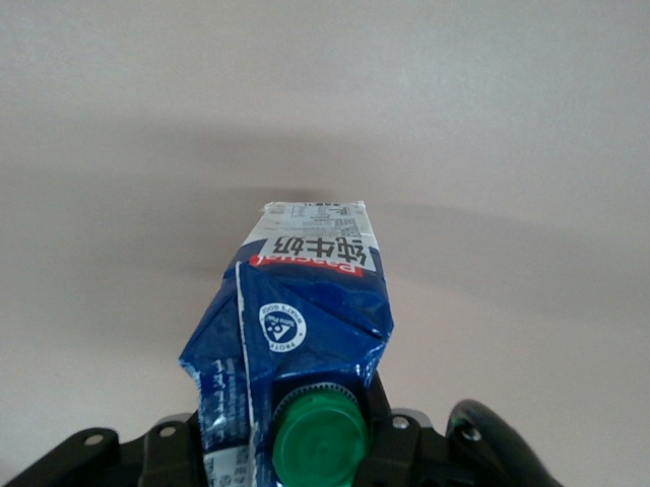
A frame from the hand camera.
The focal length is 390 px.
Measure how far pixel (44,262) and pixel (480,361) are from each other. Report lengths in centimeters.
About 52.4 centimetres.

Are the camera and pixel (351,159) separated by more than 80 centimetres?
No.

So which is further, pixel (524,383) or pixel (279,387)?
Pixel (524,383), by depth.

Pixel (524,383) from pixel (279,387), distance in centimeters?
Somewhere around 44.3 centimetres.

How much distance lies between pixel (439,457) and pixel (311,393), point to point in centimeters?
Best guess: 4.0 centimetres.

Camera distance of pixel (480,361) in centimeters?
Around 45.9 centimetres.

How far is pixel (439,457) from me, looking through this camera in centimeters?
About 10.6 centimetres from the camera.

